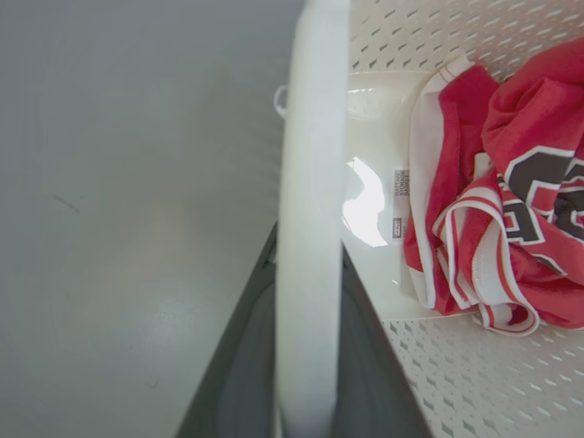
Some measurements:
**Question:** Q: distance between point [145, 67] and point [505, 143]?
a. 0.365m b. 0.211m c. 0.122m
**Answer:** b. 0.211m

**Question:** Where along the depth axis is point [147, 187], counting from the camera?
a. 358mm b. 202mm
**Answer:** b. 202mm

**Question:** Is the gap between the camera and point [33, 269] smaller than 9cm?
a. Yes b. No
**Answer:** b. No

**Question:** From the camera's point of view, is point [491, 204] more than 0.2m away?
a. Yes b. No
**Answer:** b. No

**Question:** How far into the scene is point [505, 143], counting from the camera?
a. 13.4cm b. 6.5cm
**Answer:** a. 13.4cm

